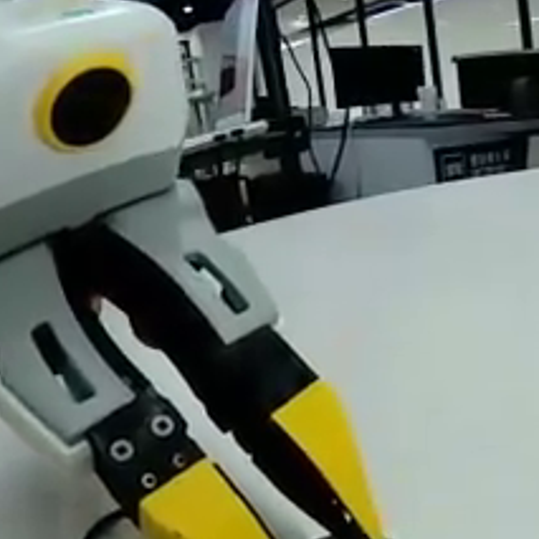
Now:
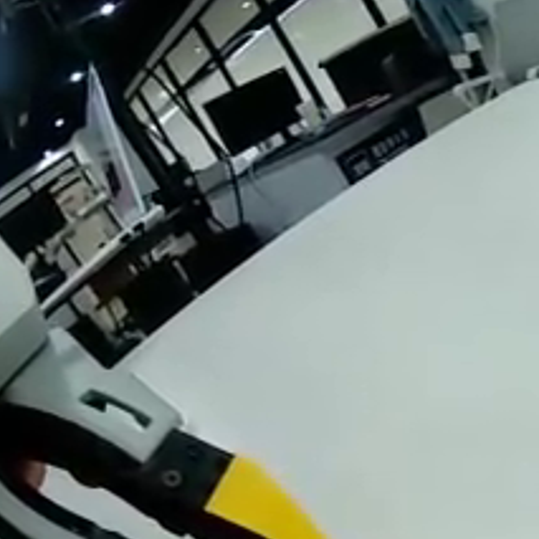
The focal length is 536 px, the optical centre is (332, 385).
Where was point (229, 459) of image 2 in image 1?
[311, 378]
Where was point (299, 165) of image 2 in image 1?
[398, 142]
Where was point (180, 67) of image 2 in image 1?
[323, 5]
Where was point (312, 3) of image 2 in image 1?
[471, 0]
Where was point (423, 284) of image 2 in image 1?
[501, 298]
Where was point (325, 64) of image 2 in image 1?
[458, 60]
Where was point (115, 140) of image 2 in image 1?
[248, 44]
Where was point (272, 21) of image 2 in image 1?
[426, 0]
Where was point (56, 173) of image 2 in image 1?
hidden
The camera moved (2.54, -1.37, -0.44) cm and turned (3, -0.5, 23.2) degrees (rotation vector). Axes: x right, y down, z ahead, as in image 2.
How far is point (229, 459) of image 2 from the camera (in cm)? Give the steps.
Match in image 1: (311, 378)
Lens distortion: small
Without the rotation = (311, 378) rotated by (-3, 0.5, -23.2) degrees = (320, 413)
Disparity in x = 320 − 229 = 91 px
Pixels from centre = 320 − 332 = -12 px
Depth = (focal length × move right − pixels from centre × move ahead) ÷ disparity = (536 × 2.54 − (-12) × (-0.44)) ÷ 91 = (1361.44 − 5.28) ÷ 91 = 1356.16 ÷ 91 = 14.9 cm
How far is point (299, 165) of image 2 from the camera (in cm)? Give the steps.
Match in image 1: (398, 142)
Lens distortion: too large to triangulate
Depth by eye ≈ 207.1 cm
